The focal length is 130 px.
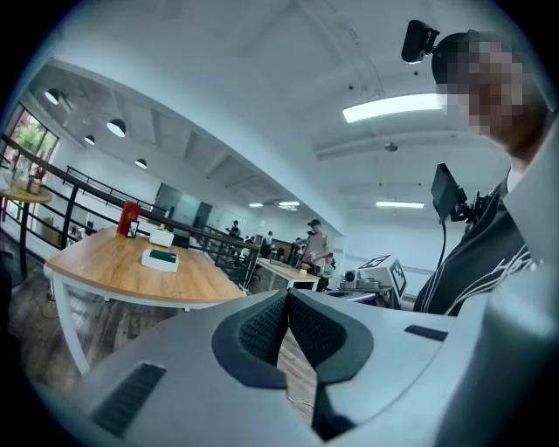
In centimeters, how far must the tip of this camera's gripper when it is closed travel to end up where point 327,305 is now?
3.9

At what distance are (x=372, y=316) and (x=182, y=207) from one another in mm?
6989

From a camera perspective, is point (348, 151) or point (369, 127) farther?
point (348, 151)

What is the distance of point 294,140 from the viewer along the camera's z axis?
2.561 m

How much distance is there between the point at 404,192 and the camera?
3060mm

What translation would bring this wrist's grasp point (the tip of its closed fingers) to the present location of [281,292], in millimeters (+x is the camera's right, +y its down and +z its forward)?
(-9, 1, -13)

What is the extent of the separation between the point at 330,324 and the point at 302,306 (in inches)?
1.01

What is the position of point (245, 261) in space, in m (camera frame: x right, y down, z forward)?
(-0.629, 0.643, 2.159)

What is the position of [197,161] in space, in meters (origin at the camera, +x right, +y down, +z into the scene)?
(-3.802, -2.782, 5.001)

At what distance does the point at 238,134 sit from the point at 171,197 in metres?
5.455

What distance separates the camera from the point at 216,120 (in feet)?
4.754

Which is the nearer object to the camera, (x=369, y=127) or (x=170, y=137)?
(x=369, y=127)

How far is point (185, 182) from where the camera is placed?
16.505 feet

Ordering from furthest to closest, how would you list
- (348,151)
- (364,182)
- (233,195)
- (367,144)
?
(233,195)
(364,182)
(348,151)
(367,144)

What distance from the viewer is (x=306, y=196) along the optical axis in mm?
2931

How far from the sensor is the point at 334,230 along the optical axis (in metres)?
4.205

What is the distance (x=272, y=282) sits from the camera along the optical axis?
306.3 cm

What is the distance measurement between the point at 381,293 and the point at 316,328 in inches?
5.32

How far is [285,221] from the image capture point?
6.080m

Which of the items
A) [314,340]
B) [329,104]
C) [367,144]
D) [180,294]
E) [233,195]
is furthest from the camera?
[233,195]

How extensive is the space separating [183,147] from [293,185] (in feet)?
16.289

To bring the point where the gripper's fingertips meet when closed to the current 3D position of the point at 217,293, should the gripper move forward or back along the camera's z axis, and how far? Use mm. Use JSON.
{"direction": "forward", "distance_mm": 554}

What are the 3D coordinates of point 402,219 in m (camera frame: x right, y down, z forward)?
(4.111, -0.149, 3.635)

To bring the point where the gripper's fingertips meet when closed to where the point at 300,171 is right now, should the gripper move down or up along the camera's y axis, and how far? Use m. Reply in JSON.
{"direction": "up", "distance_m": 1.210}

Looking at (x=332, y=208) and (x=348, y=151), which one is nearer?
(x=348, y=151)

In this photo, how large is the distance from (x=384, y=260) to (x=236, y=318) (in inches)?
9.05

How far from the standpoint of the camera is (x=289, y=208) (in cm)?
574.3
